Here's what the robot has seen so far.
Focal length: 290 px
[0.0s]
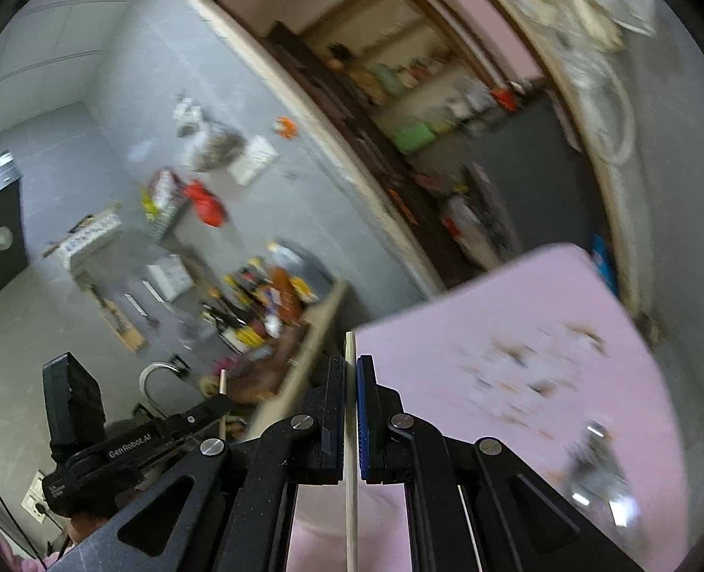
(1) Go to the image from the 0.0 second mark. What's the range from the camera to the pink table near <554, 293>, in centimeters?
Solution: around 34.2 cm
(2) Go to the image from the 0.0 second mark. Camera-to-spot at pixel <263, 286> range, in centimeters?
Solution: around 102.0 cm
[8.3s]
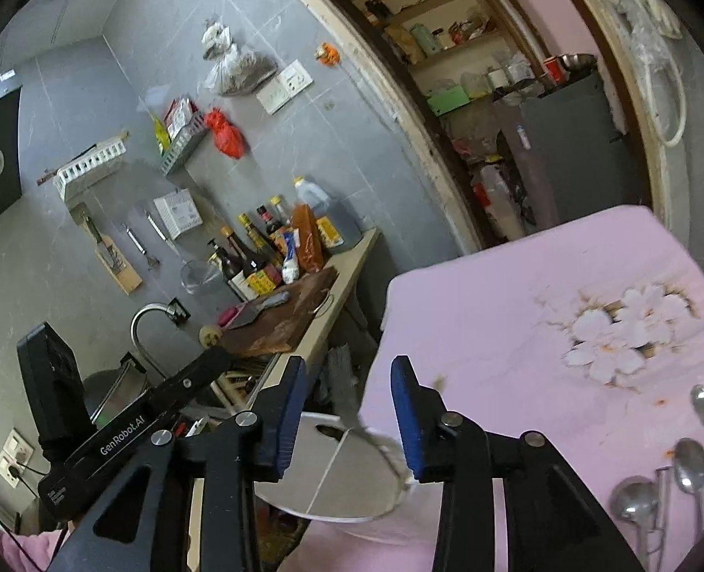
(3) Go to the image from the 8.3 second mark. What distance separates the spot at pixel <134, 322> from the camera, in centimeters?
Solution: around 54.6 cm
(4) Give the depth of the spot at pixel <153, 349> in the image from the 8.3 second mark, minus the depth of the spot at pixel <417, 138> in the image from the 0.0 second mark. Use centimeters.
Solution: -97.2 cm
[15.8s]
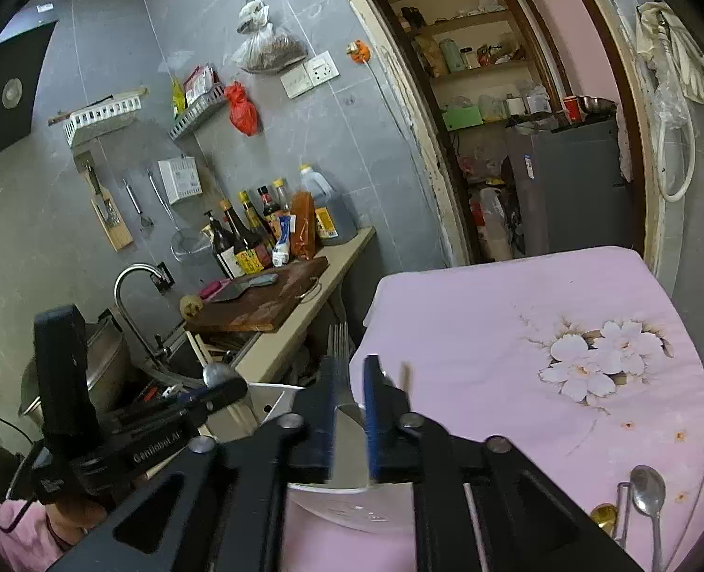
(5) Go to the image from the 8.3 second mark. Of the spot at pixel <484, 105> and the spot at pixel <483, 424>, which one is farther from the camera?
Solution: the spot at pixel <484, 105>
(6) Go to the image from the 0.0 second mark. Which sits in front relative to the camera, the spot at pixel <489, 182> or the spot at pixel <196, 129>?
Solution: the spot at pixel <196, 129>
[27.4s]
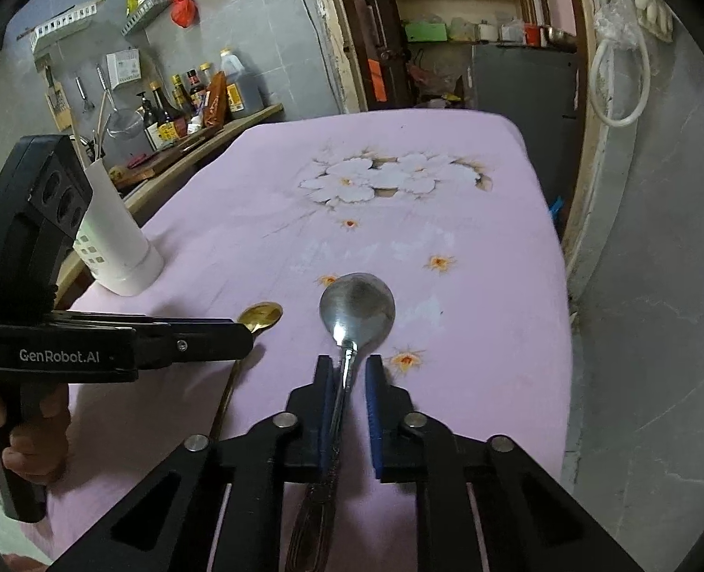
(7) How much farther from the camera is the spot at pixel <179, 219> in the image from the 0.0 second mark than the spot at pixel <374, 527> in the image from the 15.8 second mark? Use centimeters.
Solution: 83.9 cm
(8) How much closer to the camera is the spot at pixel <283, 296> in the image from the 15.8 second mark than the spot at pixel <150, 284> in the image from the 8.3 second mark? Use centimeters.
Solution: 14.2 cm
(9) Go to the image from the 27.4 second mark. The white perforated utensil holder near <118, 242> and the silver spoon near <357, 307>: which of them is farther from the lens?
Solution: the white perforated utensil holder
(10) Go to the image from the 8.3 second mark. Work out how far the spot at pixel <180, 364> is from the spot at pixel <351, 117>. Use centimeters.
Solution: around 87.7 cm
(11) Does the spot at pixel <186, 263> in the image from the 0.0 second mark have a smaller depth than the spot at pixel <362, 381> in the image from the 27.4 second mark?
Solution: nope
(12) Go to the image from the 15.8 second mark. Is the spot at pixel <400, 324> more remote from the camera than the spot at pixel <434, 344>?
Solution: yep
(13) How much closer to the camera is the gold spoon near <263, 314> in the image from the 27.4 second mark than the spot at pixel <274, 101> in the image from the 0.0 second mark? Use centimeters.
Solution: 53.3 cm
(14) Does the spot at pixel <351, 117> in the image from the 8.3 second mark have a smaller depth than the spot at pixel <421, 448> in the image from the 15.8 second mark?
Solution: nope
